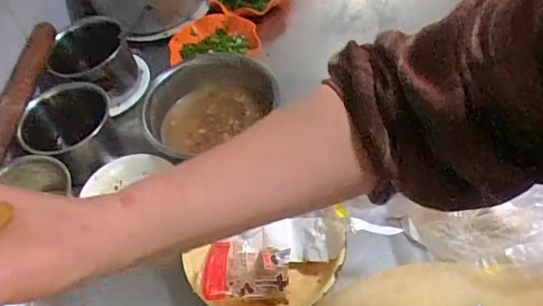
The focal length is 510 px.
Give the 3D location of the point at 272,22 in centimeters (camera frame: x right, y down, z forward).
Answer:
(0.2, -22.8, 91.3)

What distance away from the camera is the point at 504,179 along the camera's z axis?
0.309 m

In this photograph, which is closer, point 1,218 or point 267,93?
point 1,218

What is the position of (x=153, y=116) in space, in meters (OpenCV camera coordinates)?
(-0.175, -0.054, 0.765)

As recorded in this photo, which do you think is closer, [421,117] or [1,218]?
[1,218]

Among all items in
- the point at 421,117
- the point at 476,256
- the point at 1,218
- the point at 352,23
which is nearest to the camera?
the point at 1,218

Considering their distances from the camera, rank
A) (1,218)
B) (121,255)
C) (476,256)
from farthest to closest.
(476,256), (121,255), (1,218)

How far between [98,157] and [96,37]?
0.194 m

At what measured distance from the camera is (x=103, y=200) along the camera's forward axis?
256 millimetres

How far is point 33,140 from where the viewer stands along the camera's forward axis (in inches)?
29.91

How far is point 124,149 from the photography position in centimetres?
80.1

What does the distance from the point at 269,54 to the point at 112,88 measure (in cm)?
25.9

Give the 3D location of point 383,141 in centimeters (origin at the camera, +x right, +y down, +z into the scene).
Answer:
(6.6, -0.7, 30.1)

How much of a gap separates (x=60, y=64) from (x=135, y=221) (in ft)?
2.087

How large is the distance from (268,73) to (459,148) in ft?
1.705

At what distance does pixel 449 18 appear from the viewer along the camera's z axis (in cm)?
29.2

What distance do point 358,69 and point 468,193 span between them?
10.6cm

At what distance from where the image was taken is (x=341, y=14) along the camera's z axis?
940 mm

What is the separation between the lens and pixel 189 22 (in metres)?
0.932

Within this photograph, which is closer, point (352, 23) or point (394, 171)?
point (394, 171)

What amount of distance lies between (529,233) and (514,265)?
4.1 cm

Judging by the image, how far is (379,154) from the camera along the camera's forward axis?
1.006 ft

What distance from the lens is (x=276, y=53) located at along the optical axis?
2.865 feet
